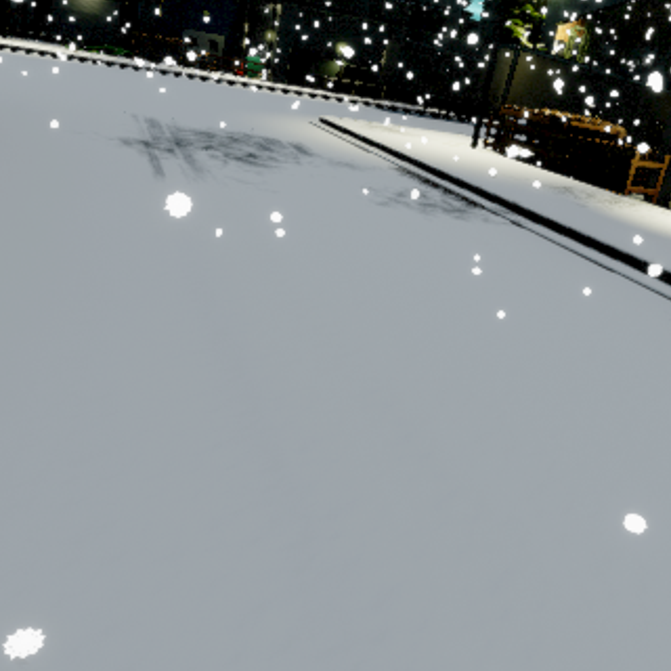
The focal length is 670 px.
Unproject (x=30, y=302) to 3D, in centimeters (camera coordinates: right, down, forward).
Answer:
(-253, -30, 568)

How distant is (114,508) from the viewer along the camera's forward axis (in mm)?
3526

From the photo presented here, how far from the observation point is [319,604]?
3.13 m

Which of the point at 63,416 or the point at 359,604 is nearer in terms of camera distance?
the point at 359,604

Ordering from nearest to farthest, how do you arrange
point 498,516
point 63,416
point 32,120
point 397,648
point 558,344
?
1. point 397,648
2. point 498,516
3. point 63,416
4. point 558,344
5. point 32,120

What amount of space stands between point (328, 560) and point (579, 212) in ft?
38.3

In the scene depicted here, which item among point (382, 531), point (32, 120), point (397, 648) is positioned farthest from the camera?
point (32, 120)

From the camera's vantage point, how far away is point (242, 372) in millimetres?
5090

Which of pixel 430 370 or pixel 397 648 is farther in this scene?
pixel 430 370

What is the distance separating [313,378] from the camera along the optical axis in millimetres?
5181

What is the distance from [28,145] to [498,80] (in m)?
22.2

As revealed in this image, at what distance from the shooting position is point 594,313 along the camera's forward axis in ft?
26.2

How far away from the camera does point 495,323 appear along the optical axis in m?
7.04

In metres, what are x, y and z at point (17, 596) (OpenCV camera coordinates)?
(-1.31, 1.07, 2.94)

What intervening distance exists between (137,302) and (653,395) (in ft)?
15.3

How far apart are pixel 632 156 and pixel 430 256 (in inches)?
413

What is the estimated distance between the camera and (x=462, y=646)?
9.98ft

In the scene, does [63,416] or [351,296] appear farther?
[351,296]

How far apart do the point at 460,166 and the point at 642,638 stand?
15.4 m

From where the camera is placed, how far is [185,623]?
9.63ft

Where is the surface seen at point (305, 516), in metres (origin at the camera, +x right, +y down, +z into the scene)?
(-0.15, 0.95, 3.68)

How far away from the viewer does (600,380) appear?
6058mm

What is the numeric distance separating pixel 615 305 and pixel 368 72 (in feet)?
130
